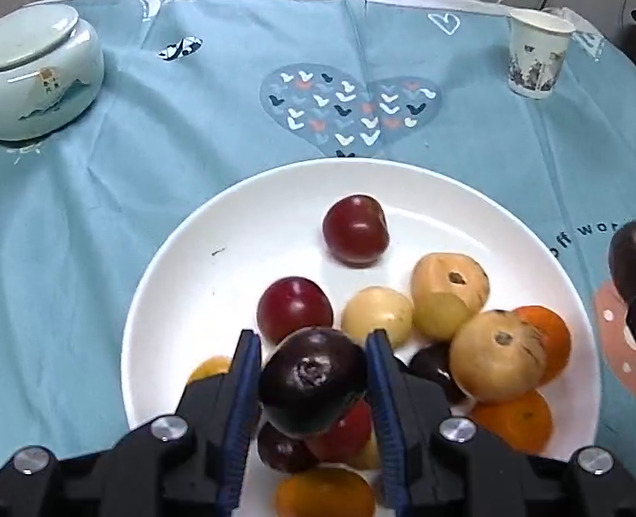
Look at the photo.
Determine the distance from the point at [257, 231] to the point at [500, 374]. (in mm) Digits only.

164

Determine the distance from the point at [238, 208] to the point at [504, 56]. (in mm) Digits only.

384

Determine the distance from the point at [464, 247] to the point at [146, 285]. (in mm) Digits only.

193

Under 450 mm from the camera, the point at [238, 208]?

yes

